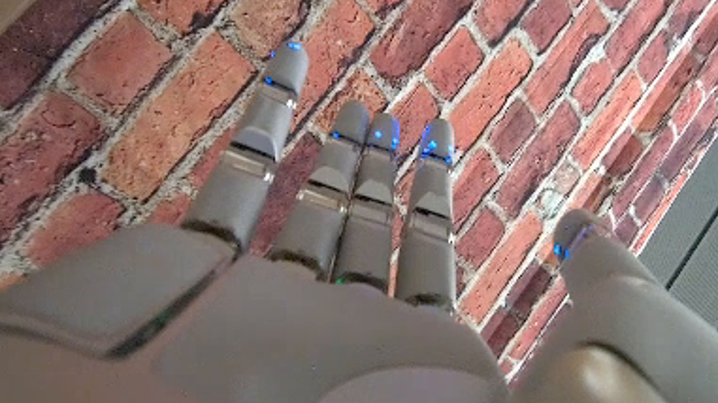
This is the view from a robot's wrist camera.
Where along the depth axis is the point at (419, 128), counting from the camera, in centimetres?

57.0

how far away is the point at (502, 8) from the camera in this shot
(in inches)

22.3

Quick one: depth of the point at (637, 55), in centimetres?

65.7

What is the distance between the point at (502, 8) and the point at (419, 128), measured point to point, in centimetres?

20.2

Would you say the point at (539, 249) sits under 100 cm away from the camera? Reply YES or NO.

YES

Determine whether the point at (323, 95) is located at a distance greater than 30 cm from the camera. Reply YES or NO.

YES

